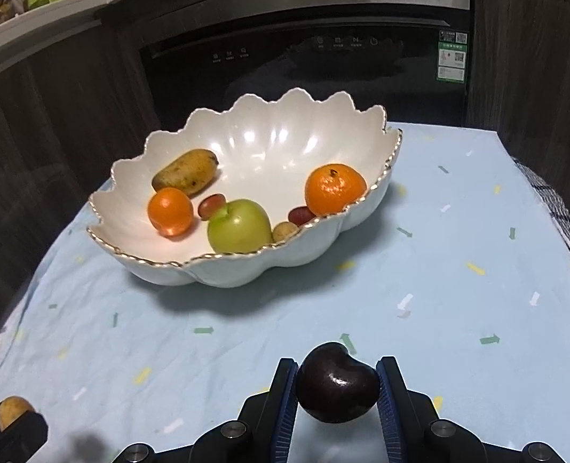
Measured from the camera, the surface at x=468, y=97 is 43.8 centimetres away.
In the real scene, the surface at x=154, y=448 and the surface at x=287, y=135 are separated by 33.1 centimetres, point to point.
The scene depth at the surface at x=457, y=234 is 24.0 centimetres.
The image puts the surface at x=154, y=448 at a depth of 15.8 centimetres.
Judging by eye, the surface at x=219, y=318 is 22.7 centimetres from the camera.
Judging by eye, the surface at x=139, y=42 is 53.3 centimetres from the camera.
